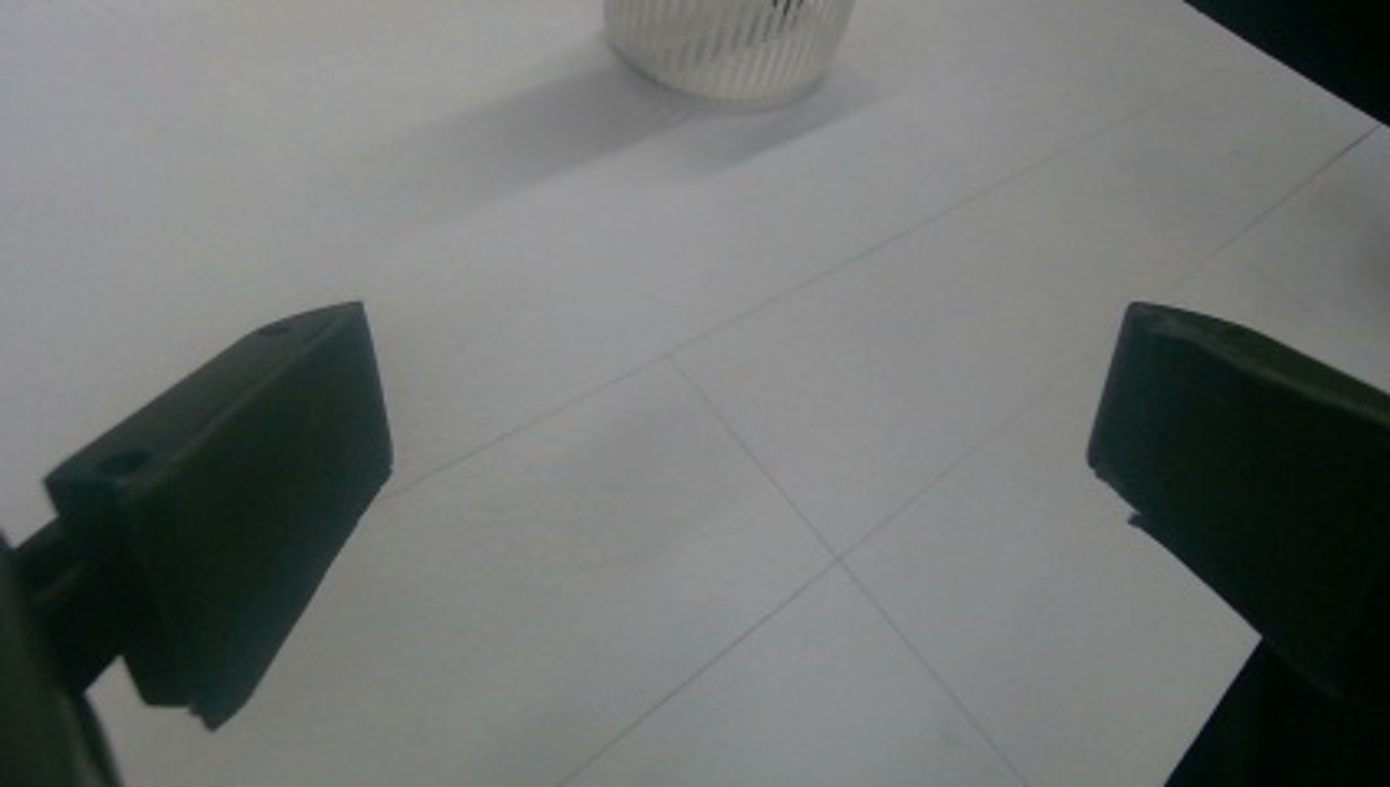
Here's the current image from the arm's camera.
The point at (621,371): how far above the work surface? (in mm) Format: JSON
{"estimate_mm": 0}
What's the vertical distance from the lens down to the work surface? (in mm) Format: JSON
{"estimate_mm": 206}
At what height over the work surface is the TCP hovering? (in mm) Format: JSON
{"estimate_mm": 121}
